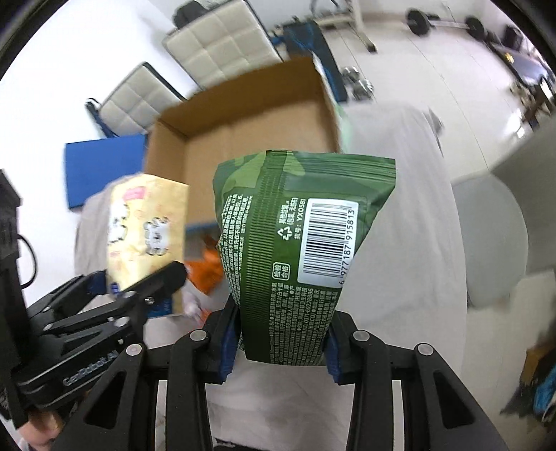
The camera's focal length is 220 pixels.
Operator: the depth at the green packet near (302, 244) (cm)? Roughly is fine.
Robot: 7 cm.
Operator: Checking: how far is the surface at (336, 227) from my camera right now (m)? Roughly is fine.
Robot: 0.07 m.
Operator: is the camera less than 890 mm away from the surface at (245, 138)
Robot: Yes.
